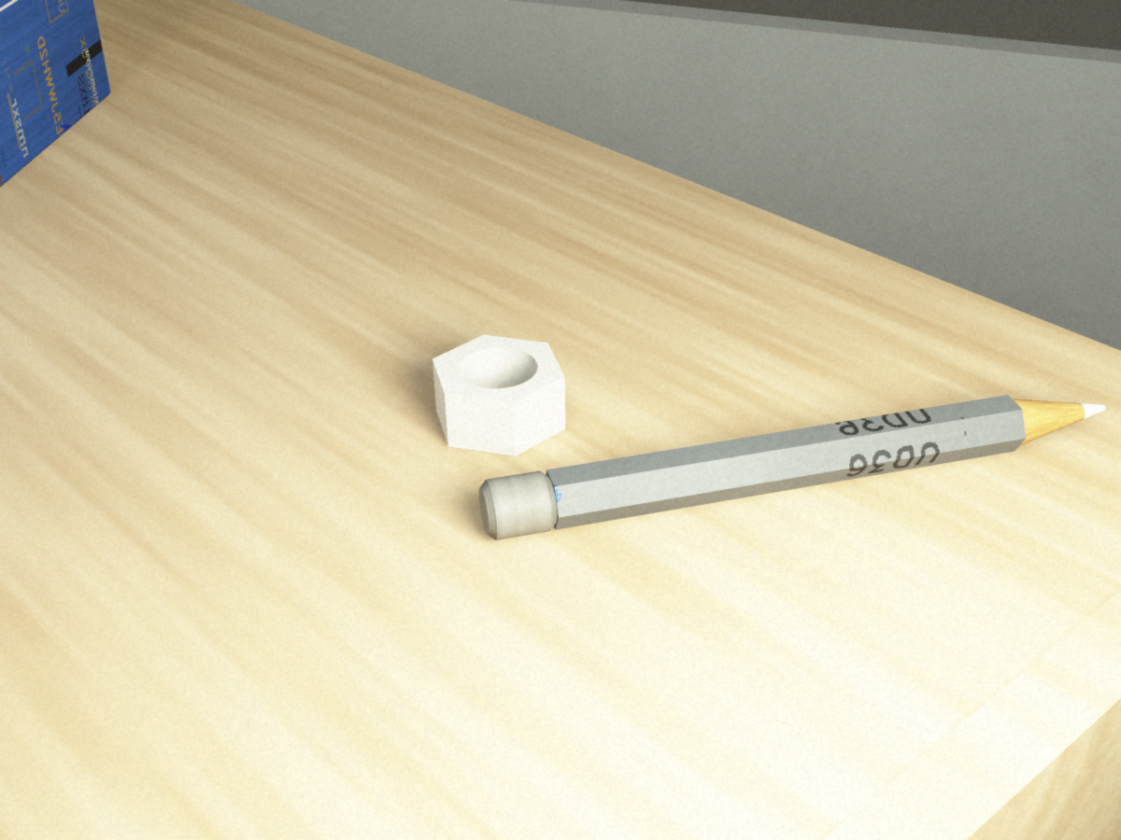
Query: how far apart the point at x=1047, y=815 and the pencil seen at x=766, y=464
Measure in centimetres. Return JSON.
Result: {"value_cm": 6.3}
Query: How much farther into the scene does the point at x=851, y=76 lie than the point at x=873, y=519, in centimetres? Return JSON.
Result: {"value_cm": 57.2}
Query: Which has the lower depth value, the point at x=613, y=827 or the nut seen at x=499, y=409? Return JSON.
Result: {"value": "point at x=613, y=827"}
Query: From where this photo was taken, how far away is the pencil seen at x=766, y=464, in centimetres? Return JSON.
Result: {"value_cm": 21.6}
